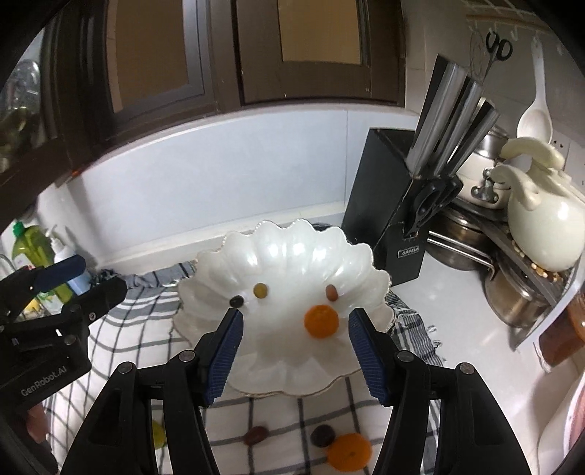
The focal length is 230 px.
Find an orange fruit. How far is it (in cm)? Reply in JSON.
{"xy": [321, 320], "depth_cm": 26.8}
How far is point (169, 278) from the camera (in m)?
0.383
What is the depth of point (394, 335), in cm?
27.9
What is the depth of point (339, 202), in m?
0.452
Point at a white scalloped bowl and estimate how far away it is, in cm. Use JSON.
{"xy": [297, 259], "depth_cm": 37.4}
